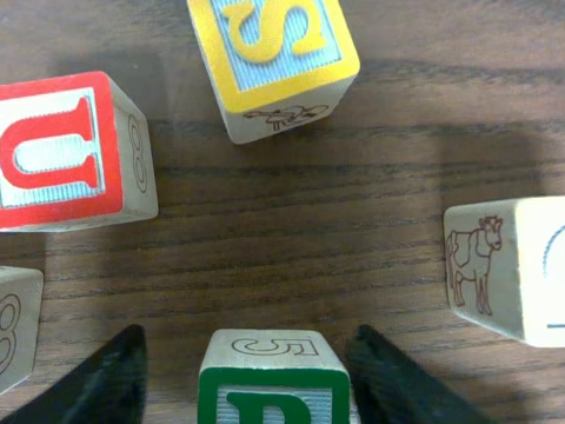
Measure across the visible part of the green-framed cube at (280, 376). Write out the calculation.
Real size ≈ 2.9 cm
Endpoints: (199, 376), (349, 376)
Size in the image = 349 − 199 = 150 px
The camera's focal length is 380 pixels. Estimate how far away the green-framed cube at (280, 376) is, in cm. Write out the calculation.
Depth = focal length × real size / size in the image = 380 × 2.9 / 150 = 7.3 cm
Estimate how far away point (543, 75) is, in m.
0.108
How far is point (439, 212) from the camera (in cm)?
10.7
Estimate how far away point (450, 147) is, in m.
0.107
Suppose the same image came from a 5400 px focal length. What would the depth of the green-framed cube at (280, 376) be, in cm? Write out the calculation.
Depth = focal length × real size / size in the image = 5400 × 2.9 / 150 = 104.4 cm
